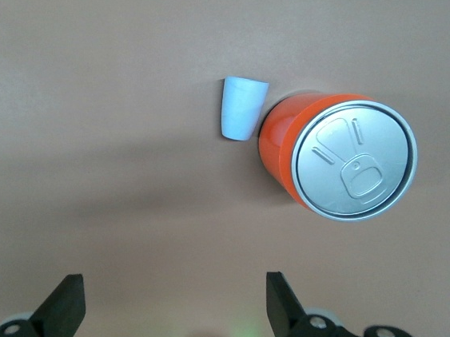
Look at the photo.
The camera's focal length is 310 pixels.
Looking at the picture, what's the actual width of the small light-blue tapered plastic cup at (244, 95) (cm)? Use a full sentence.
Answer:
For the small light-blue tapered plastic cup at (244, 95), the width is 6.8 centimeters.
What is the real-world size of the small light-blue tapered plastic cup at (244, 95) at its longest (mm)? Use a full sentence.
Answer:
Based on the photo, the length of the small light-blue tapered plastic cup at (244, 95) is estimated at 106 millimeters.
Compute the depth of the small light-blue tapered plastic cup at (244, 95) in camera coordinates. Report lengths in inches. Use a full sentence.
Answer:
The distance from the camera to the small light-blue tapered plastic cup at (244, 95) is 20.8 inches.
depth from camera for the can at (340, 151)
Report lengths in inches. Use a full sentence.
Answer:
The can at (340, 151) appears at a camera distance of 16.3 inches.
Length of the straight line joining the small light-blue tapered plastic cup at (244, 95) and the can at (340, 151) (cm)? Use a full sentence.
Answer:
distance from the small light-blue tapered plastic cup at (244, 95) to the can at (340, 151) is roughly 18.9 centimeters
